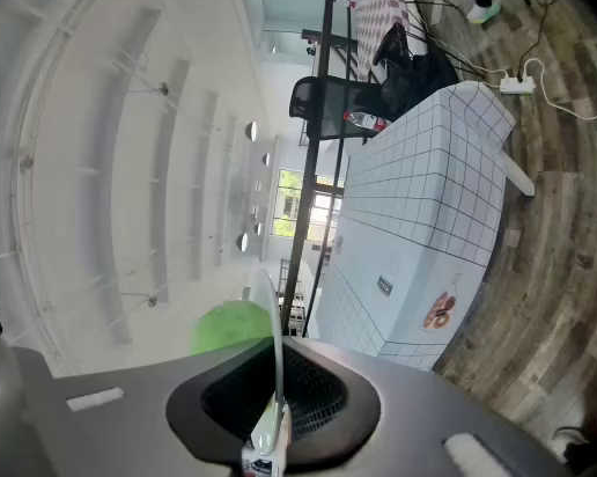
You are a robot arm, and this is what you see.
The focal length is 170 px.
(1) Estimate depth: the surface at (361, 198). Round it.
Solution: The depth is 87 cm.
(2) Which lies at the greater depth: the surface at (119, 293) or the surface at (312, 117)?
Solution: The surface at (119, 293) sits farther back.
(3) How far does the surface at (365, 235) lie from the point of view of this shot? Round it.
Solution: Estimated at 78 cm.
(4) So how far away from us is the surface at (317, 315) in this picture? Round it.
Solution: Approximately 124 cm.
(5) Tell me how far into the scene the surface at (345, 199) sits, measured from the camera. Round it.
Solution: I'd estimate 111 cm.
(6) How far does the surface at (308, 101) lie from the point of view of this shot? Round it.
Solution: Roughly 96 cm from the viewpoint.
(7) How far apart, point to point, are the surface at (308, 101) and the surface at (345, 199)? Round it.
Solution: roughly 67 cm
